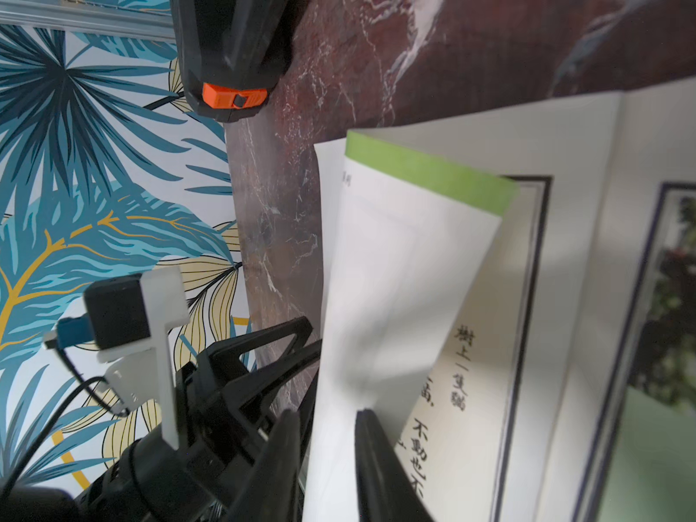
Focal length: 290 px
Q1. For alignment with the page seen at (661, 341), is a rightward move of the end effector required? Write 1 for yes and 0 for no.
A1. 1

